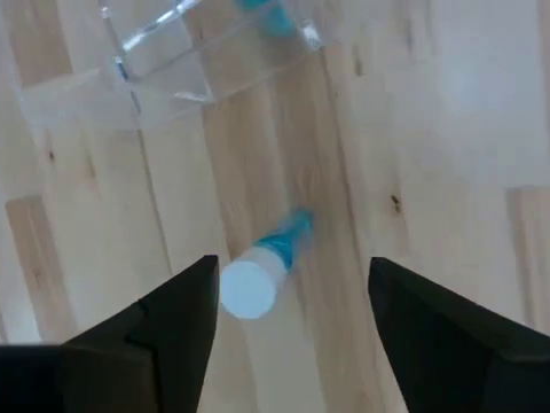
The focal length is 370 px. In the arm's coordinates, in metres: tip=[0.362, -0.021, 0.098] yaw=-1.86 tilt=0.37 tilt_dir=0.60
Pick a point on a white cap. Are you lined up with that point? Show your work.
White cap: pixel (250, 286)
Where the gripper would land: (332, 217)
Offset right in the image: about -0.020 m
Offset up in the image: about -0.013 m
Image right, in the arm's axes = (cos(yaw), sin(yaw)) = (cos(-1.86), sin(-1.86)) = (-0.285, -0.958)
Image up, in the arm's axes = (-sin(yaw), cos(yaw)) = (0.958, -0.285)
Move = offset right * image right + offset up * image up = -0.020 * (-0.285, -0.958) + (-0.013) * (0.958, -0.285) = (-0.007, 0.023) m
Goal = tip + move = (0.362, -0.021) + (-0.007, 0.023) = (0.355, 0.002) m
Distance to move = sqrt((-0.007)^2 + 0.023^2) = 0.024 m
Lined up (within 0.02 m)? 0.024 >= 0.02, so no
